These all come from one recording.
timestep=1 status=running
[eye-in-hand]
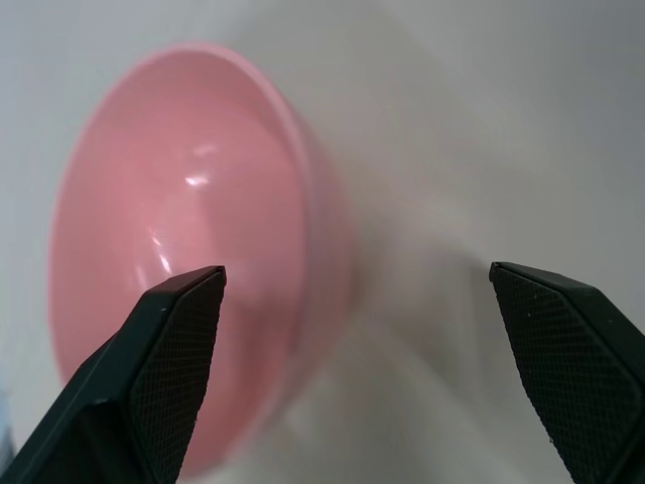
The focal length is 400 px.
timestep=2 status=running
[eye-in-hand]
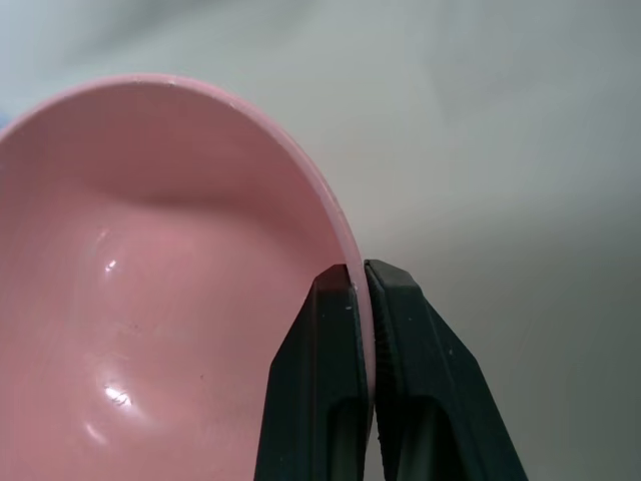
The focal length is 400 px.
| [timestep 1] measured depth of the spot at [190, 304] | 7.9 centimeters |
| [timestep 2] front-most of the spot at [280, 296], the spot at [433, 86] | The spot at [280, 296] |
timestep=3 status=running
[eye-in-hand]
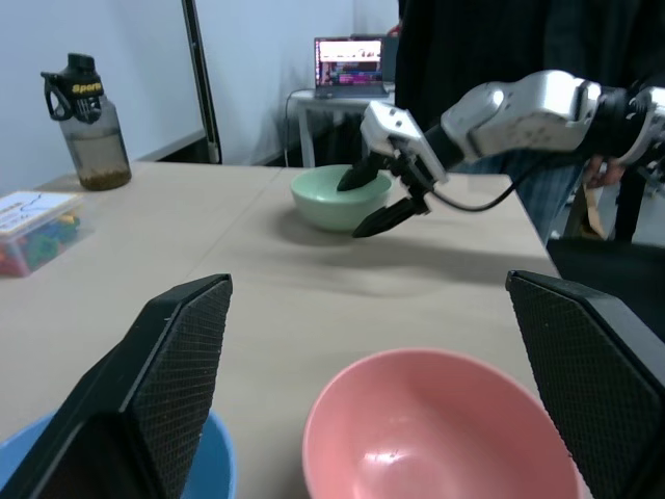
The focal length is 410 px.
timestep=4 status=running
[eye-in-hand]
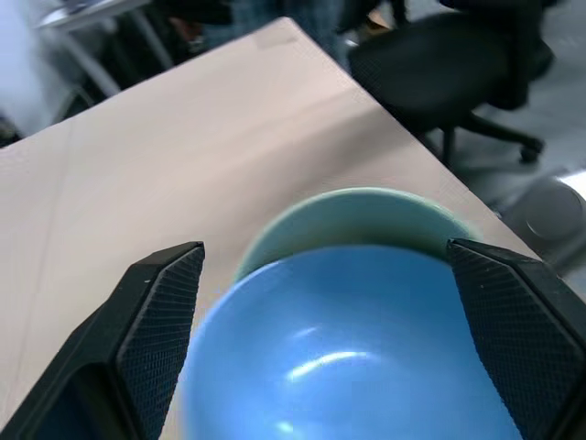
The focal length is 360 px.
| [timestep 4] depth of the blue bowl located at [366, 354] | 18.8 centimeters |
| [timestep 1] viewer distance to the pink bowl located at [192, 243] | 17.8 centimeters |
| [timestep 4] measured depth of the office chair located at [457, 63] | 84.3 centimeters |
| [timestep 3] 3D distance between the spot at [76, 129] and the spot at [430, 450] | 66.6 centimeters |
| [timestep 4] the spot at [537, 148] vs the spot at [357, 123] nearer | The spot at [357, 123] |
